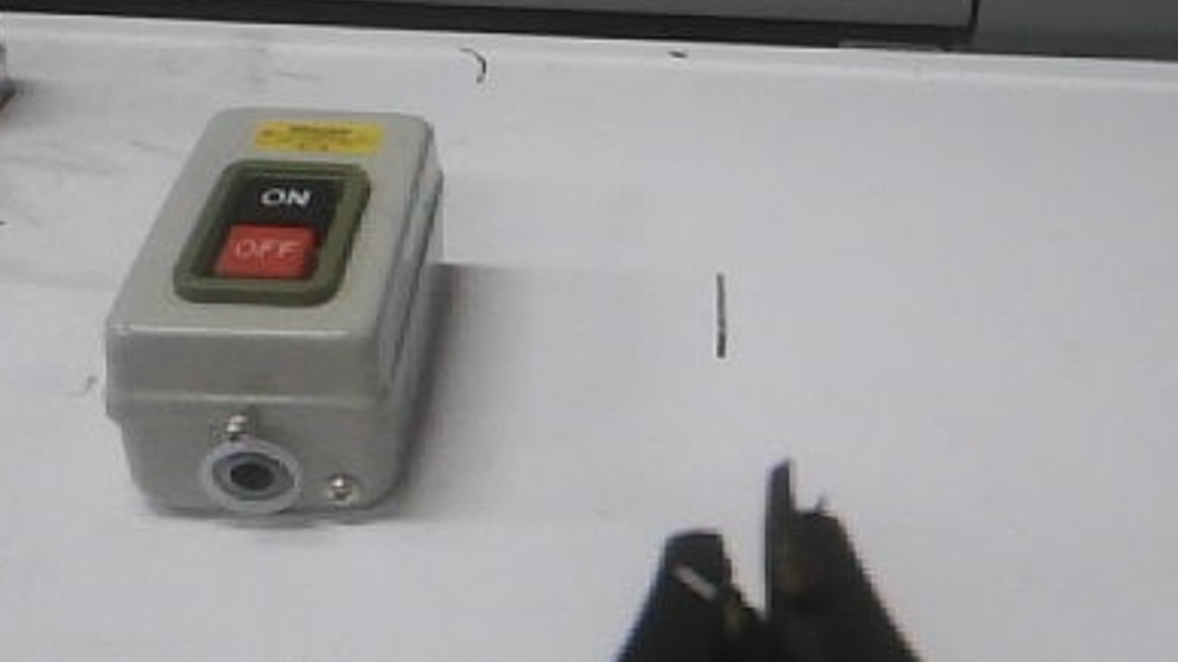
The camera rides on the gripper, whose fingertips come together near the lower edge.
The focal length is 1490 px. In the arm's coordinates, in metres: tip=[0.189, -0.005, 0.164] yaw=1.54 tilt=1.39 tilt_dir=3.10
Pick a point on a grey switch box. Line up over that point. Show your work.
Grey switch box: pixel (280, 311)
Spot straight below the gripper: below the picture
Offset right in the picture ≈ -0.094 m
Offset up in the picture ≈ 0.171 m
Picture right, in the arm's axes = (cos(yaw), sin(yaw)) = (cos(1.54), sin(1.54)) = (0.031, 1.000)
Picture up, in the arm's axes = (-sin(yaw), cos(yaw)) = (-1.000, 0.031)
Move = offset right * picture right + offset up * picture up = -0.094 * (0.031, 1.000) + 0.171 * (-1.000, 0.031) = (-0.174, -0.089) m
New position = tip + move = (0.189, -0.005) + (-0.174, -0.089) = (0.015, -0.094) m
Length of the move = sqrt((-0.174)^2 + (-0.089)^2) = 0.195 m
Lined up before moving (within 0.02 m)? 0.195 >= 0.02, so no
